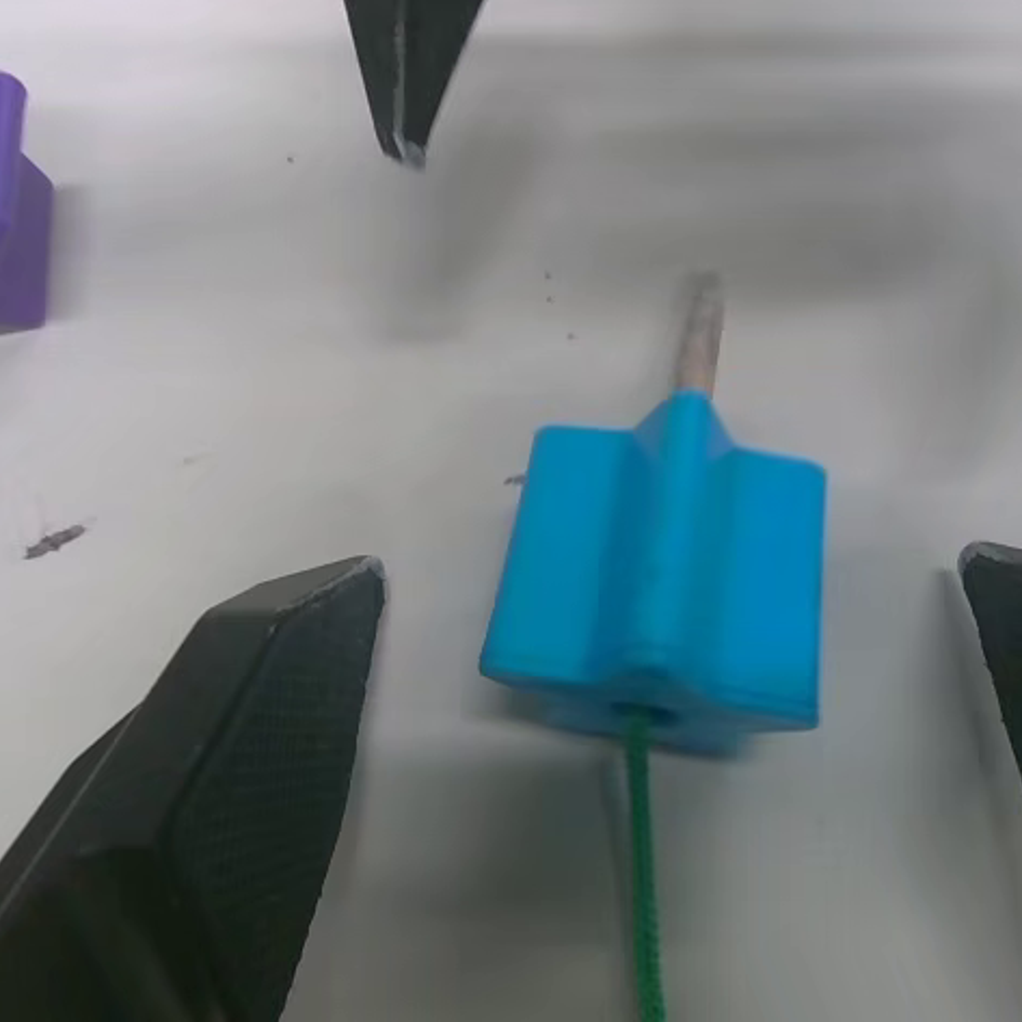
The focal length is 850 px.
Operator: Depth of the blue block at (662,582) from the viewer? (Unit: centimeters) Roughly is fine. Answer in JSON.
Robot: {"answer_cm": 8}
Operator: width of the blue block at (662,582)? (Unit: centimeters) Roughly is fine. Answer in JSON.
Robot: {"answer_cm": 3}
